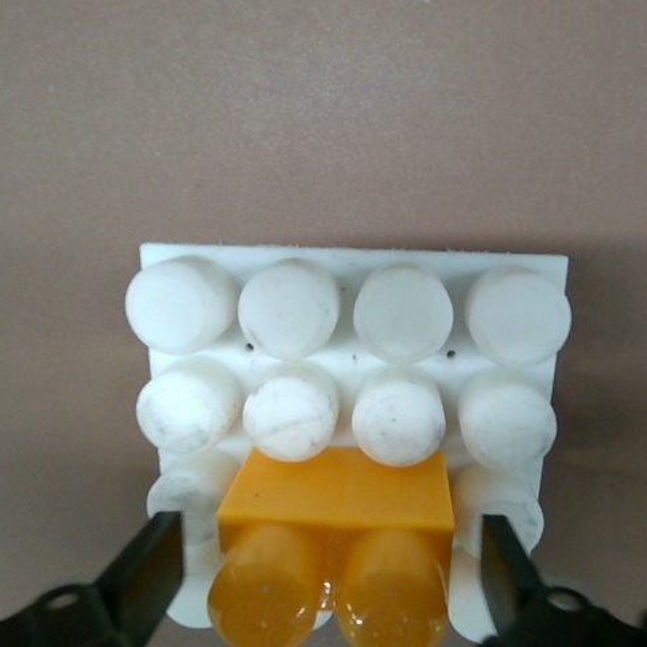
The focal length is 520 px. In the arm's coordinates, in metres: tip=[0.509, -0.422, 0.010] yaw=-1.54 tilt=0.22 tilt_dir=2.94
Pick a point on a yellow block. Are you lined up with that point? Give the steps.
Yellow block: pixel (333, 539)
Where the gripper would land: (333, 526)
Offset right in the image ≈ 0.003 m
Offset up in the image ≈ 0.015 m (as if seen from straight overhead; perspective puts the point's pixel below the landing spot)
Image right, in the arm's axes = (cos(yaw), sin(yaw)) = (cos(-1.54), sin(-1.54)) = (0.031, -1.000)
Image up, in the arm's axes = (-sin(yaw), cos(yaw)) = (1.000, 0.031)
Move = offset right × image right + offset up × image up = 0.003 × (0.031, -1.000) + 0.015 × (1.000, 0.031) = (0.015, -0.003) m
New position = tip + move = (0.509, -0.422) + (0.015, -0.003) = (0.524, -0.425) m
Distance to move = √(0.015² + (-0.003)²) = 0.015 m
Lined up (within 0.02 m)? 0.015 < 0.02, so yes
